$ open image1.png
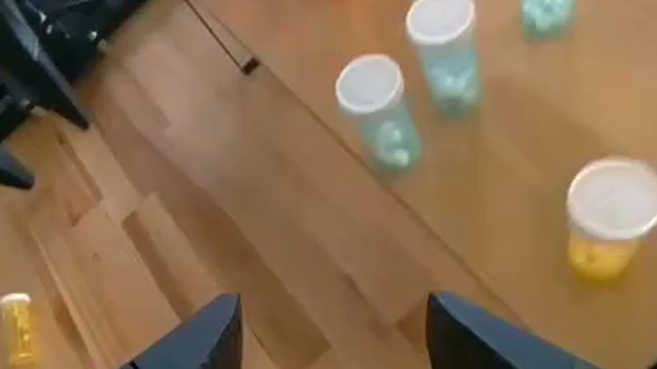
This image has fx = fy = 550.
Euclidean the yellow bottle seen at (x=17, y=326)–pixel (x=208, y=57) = 32 centimetres
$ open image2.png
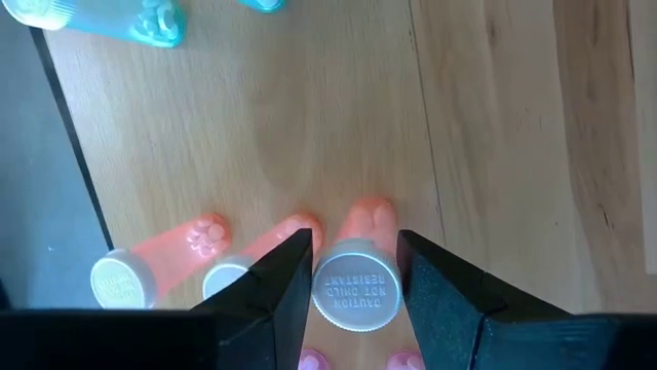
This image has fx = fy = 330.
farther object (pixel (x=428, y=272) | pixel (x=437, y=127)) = pixel (x=437, y=127)
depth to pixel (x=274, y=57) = 30 centimetres
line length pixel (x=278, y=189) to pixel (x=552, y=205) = 24 centimetres
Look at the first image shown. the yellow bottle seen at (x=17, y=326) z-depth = 49 centimetres
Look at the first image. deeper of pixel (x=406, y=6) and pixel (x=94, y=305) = pixel (x=94, y=305)
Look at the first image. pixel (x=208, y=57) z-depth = 56 centimetres
